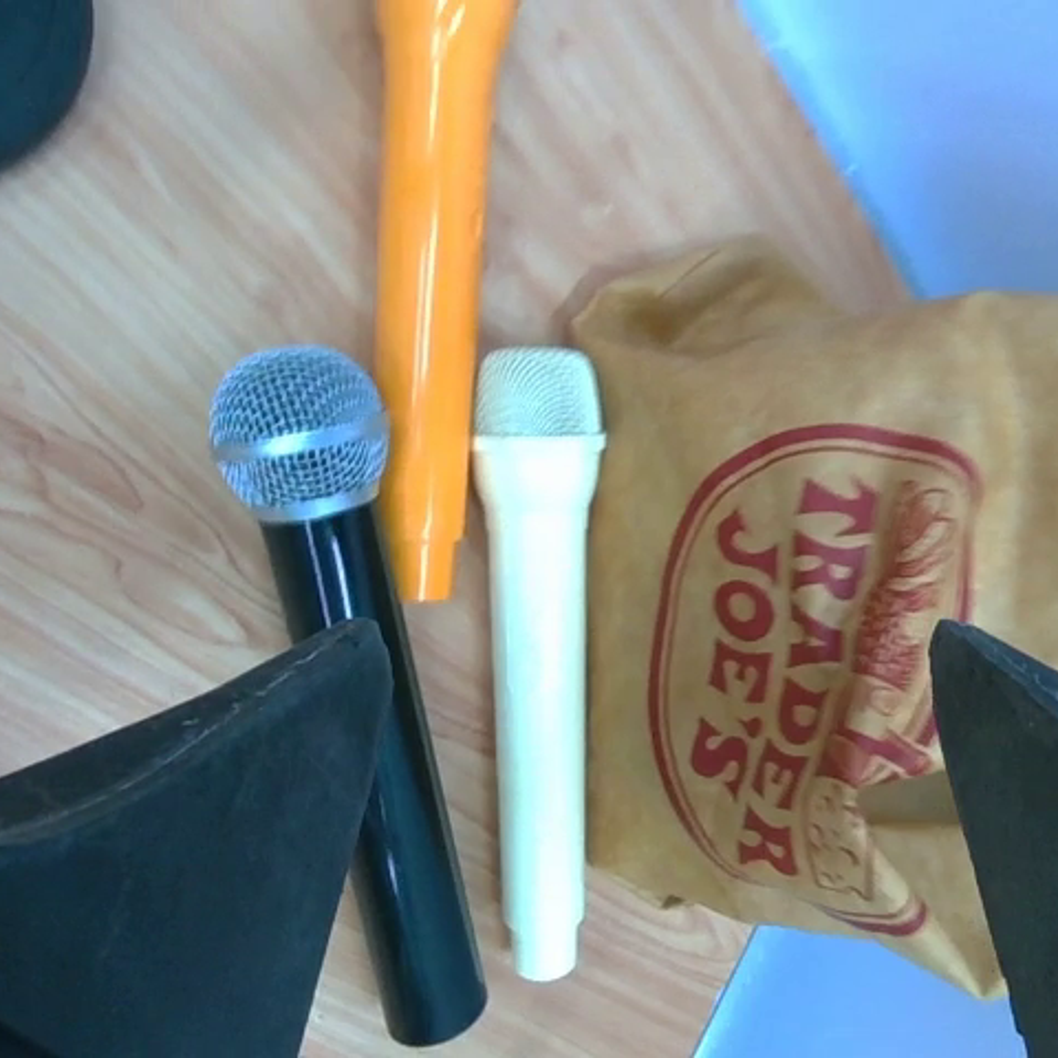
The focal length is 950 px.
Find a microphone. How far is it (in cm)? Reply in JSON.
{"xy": [536, 386], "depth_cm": 31.7}
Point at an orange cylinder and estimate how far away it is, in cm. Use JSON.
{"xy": [419, 358], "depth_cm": 30.2}
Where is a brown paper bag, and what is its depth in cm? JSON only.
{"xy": [1003, 461], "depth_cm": 30.2}
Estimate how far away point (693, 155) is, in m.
0.409
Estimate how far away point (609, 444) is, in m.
0.338
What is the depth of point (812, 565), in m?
0.289
